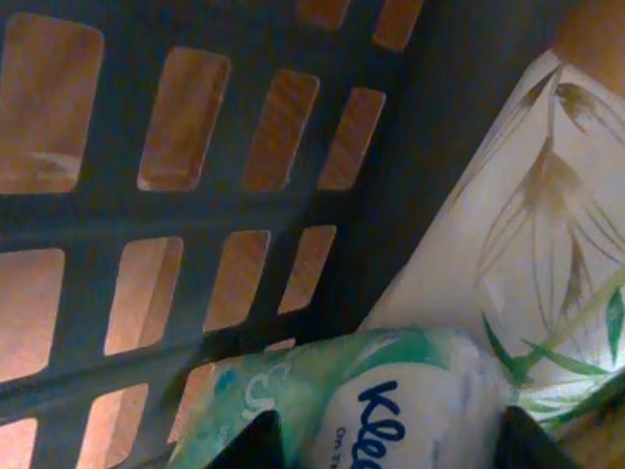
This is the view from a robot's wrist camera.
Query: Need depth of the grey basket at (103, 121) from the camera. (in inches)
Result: 3.6 inches.
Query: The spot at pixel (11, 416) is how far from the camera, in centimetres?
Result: 10.7 centimetres.
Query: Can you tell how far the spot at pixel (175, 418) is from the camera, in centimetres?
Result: 13.9 centimetres.
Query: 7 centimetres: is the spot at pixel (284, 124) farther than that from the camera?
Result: Yes.
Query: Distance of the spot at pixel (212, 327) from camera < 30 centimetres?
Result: Yes.
